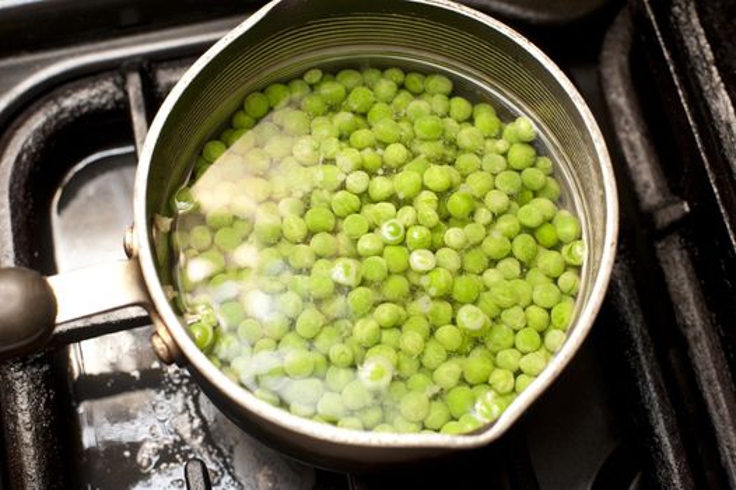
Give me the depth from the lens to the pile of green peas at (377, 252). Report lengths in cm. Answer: 42.5
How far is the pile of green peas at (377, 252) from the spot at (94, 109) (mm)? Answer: 123
